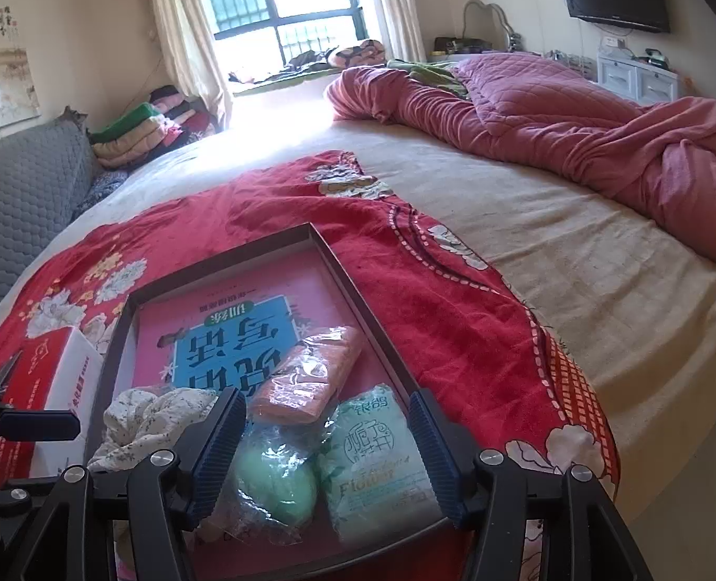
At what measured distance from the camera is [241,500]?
0.372ft

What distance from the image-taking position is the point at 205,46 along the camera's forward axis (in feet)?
5.899

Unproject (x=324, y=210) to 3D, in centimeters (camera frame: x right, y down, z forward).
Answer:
(-4.0, -10.1, 39.5)

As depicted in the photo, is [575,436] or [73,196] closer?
[575,436]

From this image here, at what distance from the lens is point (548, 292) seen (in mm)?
246

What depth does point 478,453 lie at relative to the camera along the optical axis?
3.05 inches

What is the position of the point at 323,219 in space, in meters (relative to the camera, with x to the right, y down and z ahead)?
(-0.042, -0.087, 0.389)

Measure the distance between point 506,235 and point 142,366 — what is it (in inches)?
15.30

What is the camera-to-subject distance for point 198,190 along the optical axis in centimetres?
68.0

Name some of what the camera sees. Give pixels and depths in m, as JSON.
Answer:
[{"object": "orange pack", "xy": [310, 375], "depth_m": 0.174}, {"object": "green ball", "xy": [278, 480], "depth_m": 0.124}]

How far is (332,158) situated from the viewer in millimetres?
611

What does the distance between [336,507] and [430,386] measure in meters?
0.096

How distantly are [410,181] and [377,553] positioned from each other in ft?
1.587

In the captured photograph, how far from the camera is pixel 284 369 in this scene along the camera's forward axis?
18.1 centimetres

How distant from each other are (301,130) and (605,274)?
1024 millimetres

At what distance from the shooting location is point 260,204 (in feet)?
1.456

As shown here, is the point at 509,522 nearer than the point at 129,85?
Yes

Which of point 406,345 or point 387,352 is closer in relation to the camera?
point 387,352
